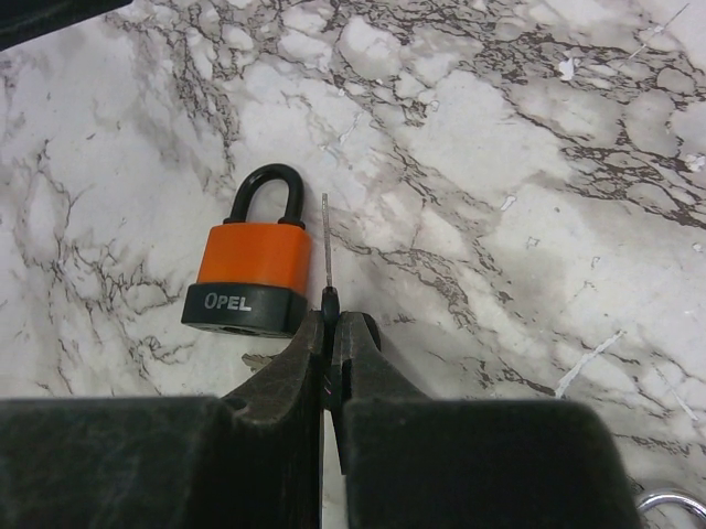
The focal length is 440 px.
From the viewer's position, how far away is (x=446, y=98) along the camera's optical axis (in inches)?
6.91

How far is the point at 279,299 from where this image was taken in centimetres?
15.7

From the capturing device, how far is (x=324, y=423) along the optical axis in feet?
0.356

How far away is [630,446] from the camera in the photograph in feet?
0.418

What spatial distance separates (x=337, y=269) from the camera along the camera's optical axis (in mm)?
172

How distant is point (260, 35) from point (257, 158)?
70 millimetres

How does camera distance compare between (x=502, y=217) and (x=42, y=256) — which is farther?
(x=42, y=256)

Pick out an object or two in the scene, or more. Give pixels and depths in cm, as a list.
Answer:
- key (327, 248): 17.5 cm
- padlock (252, 265): 16.1 cm

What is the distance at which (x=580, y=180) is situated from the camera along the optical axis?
0.494 feet

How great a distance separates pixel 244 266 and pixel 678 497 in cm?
15.2

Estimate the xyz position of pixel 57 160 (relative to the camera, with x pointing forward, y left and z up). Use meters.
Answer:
(0.246, 0.170, 0.061)

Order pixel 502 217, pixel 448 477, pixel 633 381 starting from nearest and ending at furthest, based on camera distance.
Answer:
pixel 448 477 < pixel 633 381 < pixel 502 217

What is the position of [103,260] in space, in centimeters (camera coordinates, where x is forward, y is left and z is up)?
(21.5, 12.6, 0.3)

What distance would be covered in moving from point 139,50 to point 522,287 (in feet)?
0.802

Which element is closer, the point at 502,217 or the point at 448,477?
the point at 448,477

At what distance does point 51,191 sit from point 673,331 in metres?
0.296

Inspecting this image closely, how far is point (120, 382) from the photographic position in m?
0.193

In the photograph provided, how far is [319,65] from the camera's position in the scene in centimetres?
20.1
